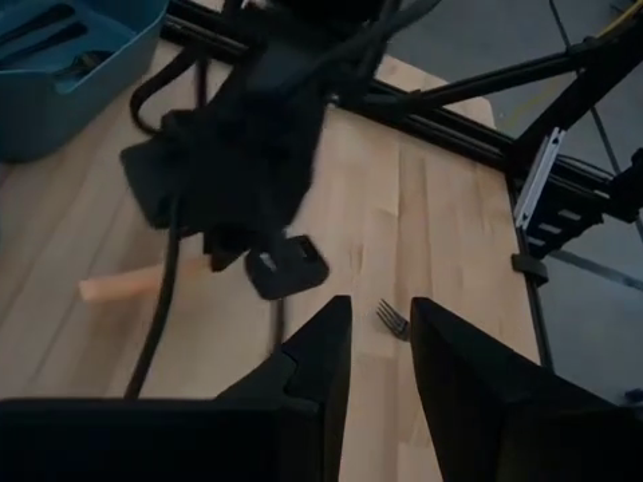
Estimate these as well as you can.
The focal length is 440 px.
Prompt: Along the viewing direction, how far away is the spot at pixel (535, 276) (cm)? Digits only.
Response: 58.3

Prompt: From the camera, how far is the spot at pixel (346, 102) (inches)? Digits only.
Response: 24.4

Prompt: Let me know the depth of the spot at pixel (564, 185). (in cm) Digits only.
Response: 71.0

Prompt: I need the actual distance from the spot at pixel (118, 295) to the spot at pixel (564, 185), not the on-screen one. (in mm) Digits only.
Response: 687

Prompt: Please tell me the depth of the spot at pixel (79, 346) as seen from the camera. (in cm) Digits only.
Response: 35.1

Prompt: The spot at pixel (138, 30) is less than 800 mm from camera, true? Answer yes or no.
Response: yes

